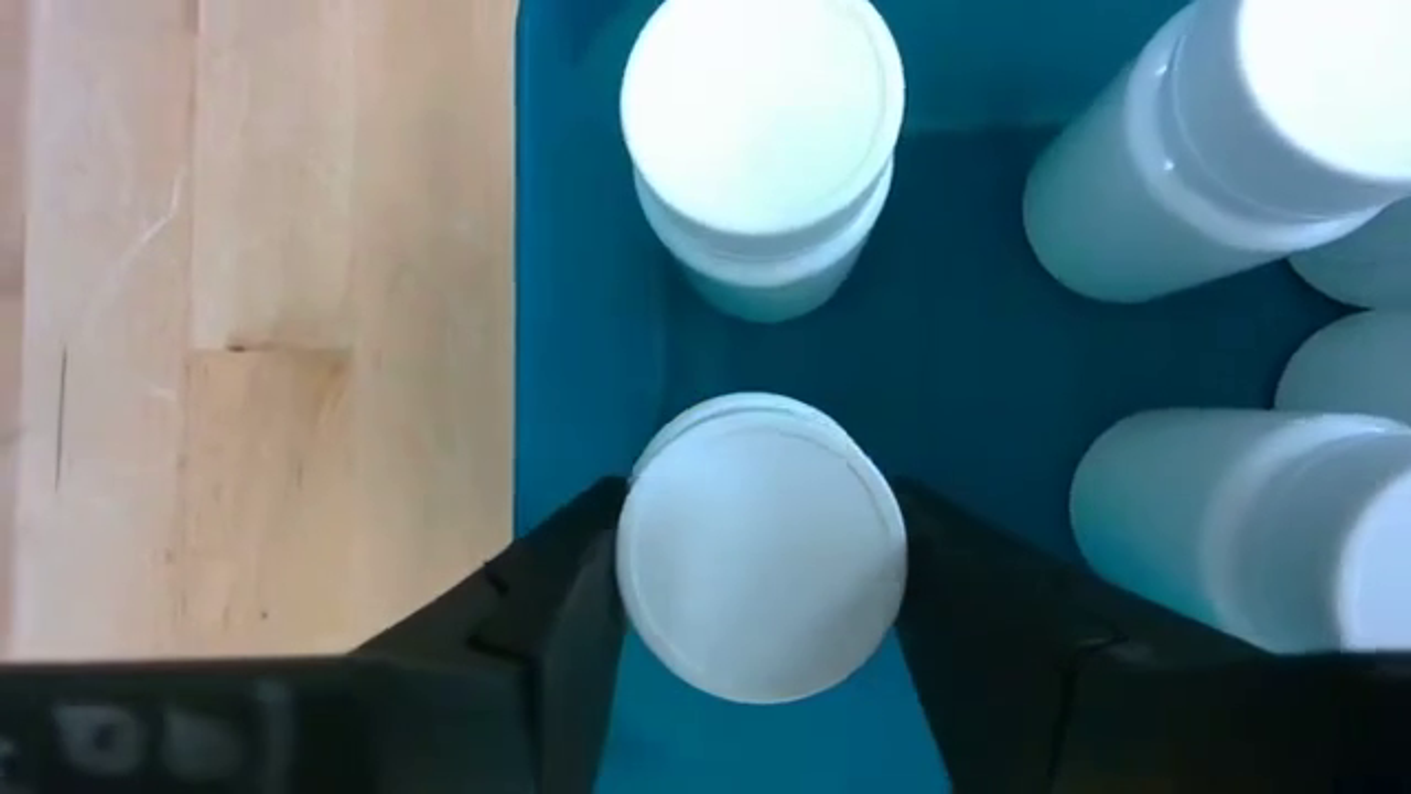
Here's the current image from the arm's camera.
If the camera pans right, does the bottle at (1231, 157) leave the frame earlier or later than whatever is at the centre right now? Format: JSON

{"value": "later"}

Two claims: the round white cap at (761, 532) is to the left of the bottle at (1231, 157), or the round white cap at (761, 532) is to the right of the bottle at (1231, 157), from the camera's view. Which direction appears in the true claim: left or right? Format: JSON

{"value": "left"}

